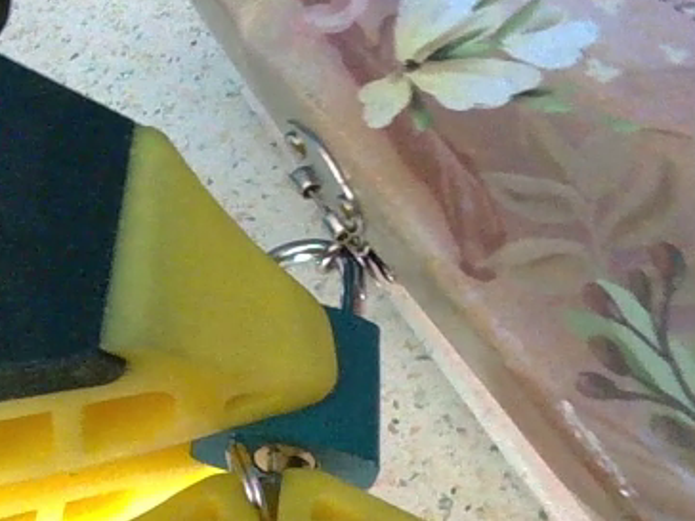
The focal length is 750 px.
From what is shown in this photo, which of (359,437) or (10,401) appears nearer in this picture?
(10,401)

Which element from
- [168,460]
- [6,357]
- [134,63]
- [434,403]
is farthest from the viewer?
[134,63]

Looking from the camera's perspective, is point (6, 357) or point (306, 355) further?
point (306, 355)

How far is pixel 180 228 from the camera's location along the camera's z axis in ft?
0.281

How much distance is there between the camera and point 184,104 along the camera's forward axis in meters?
0.253

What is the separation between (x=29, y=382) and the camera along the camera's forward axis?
0.210 feet

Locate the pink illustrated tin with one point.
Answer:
(568,60)

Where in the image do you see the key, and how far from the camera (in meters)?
(256, 478), 0.089 meters

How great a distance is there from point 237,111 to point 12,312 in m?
0.187

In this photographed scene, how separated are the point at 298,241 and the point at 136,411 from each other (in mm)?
134

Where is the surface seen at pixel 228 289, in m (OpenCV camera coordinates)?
(-0.015, 0.003, 0.090)

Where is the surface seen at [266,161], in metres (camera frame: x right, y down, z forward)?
(-0.025, -0.031, 0.231)

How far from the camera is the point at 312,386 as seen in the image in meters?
0.100

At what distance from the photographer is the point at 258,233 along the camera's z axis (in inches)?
8.67

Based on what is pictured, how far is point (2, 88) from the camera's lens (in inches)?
3.29

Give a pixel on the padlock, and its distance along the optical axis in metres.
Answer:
[342, 392], 0.108 metres

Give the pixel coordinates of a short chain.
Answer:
(319, 182)

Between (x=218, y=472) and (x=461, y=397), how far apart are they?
93 mm

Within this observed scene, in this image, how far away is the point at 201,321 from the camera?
0.082m

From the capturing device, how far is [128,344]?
6.9cm
